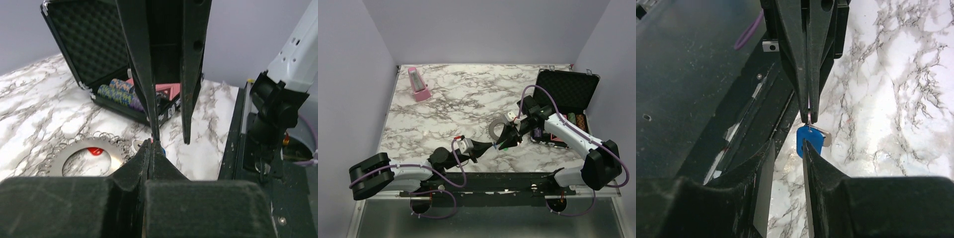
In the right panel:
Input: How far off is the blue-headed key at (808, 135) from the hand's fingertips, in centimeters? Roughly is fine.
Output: 2 cm
